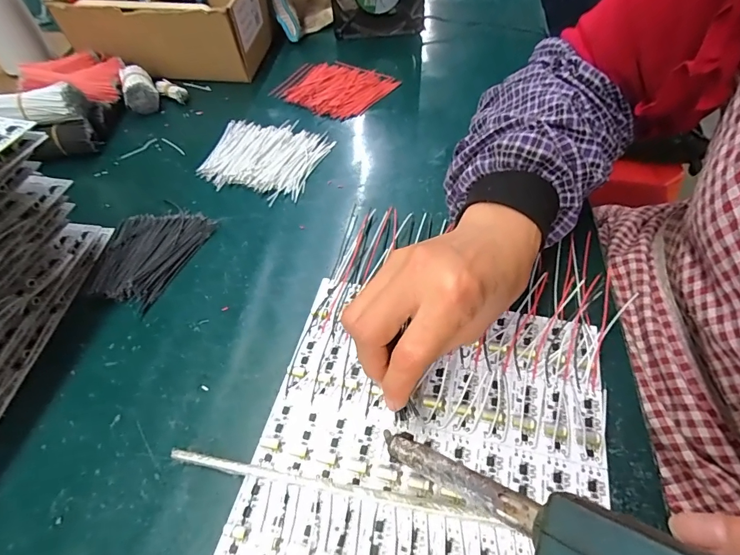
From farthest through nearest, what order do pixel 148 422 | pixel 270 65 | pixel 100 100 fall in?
pixel 270 65 > pixel 100 100 > pixel 148 422

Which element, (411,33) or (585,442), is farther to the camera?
(411,33)

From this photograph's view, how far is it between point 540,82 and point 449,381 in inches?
9.35

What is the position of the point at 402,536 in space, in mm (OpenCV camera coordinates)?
(17, 136, 212)

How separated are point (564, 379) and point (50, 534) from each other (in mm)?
308

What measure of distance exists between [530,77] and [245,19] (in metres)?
0.332

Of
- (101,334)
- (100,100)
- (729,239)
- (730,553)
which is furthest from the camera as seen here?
(100,100)

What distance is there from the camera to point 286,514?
221mm

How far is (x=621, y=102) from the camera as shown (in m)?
0.312

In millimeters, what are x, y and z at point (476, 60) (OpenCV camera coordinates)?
(136, -276, 515)

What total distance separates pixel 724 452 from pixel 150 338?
40.1 cm

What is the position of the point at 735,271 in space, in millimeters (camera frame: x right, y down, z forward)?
(187, -3, 207)

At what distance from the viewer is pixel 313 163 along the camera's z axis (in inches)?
15.73

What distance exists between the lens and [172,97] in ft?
1.577

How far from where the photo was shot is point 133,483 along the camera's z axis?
234 mm

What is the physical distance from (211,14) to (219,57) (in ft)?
0.175

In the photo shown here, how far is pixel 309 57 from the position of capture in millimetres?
541

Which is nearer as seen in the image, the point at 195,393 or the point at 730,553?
the point at 730,553

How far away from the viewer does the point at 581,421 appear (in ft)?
0.790

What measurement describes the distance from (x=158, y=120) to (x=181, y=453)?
1.275ft

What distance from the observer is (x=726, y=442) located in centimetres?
26.7

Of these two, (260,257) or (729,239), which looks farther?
(260,257)

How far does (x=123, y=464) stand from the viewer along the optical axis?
24.2 cm
